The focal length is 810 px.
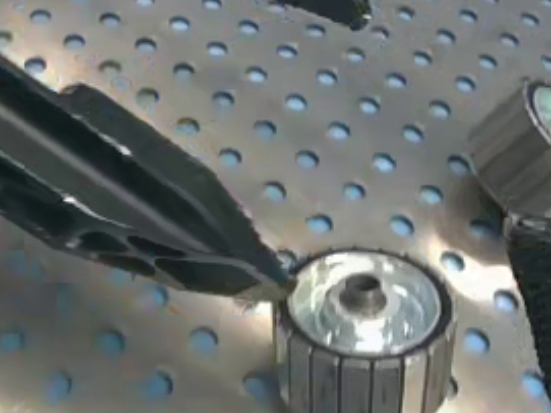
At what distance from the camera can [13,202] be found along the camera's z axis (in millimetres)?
130

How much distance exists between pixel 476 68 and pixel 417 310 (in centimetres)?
12.6

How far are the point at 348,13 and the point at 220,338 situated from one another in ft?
0.276

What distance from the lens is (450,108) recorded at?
0.253m

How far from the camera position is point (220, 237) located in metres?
0.136

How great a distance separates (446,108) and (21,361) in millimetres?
149

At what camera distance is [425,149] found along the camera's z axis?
24.0 cm

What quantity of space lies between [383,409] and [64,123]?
84mm

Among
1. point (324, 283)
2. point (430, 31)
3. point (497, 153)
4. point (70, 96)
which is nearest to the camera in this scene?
point (70, 96)

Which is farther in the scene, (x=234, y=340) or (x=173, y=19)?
(x=173, y=19)

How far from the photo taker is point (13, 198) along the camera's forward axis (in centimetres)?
12.9

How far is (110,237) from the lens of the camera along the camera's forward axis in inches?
5.19

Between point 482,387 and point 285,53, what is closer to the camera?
point 482,387

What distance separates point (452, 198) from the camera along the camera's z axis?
0.232 metres

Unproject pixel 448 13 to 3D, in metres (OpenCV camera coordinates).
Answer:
(0.058, -0.066, 0.283)

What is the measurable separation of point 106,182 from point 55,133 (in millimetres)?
11

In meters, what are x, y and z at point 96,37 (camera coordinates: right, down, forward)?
(-0.054, -0.051, 0.236)

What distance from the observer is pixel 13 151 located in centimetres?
11.8

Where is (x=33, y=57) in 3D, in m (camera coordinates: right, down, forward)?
(-0.071, -0.043, 0.226)

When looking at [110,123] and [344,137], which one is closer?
[110,123]

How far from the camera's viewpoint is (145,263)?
0.143m

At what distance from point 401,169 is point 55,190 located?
132 mm

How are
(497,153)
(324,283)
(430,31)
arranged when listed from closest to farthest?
(324,283) < (497,153) < (430,31)
